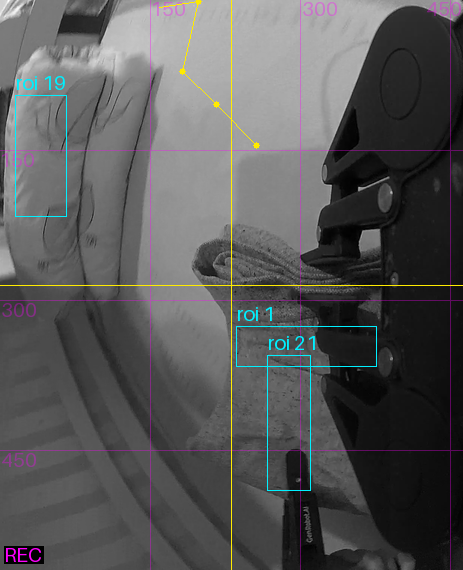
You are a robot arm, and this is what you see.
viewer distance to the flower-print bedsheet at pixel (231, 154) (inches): 12.5
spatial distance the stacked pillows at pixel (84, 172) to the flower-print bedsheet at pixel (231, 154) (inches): 13.7
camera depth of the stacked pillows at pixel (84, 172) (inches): 19.1
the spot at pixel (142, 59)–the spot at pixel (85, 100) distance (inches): 5.1
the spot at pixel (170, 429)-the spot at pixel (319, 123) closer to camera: spot at pixel (319, 123)
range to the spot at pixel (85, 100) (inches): 15.1
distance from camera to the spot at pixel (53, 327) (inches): 38.0
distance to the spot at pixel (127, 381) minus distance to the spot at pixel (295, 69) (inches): 27.4
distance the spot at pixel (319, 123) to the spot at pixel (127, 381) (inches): 37.7
